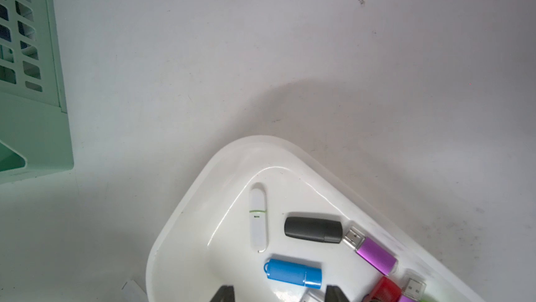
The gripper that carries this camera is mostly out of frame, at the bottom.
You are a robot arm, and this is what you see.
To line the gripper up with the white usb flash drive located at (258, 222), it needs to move 1.6 centimeters left.
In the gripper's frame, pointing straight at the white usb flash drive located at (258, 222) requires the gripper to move down.
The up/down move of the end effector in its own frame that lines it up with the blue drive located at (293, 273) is 7.2 centimeters down.
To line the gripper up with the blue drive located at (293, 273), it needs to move 1.7 centimeters right.
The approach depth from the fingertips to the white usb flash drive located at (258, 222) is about 10.4 centimeters.
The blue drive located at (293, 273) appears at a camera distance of 19.4 centimeters.
